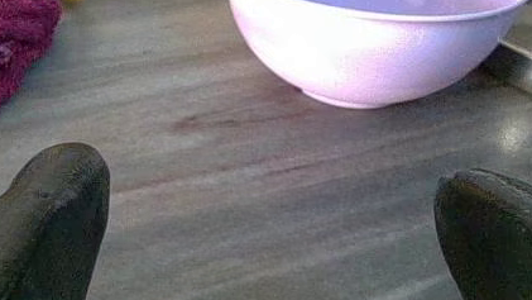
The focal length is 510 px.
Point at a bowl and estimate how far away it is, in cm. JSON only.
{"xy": [369, 15], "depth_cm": 19.2}
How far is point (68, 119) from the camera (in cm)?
24.4
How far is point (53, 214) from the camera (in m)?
0.07
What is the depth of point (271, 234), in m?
0.19
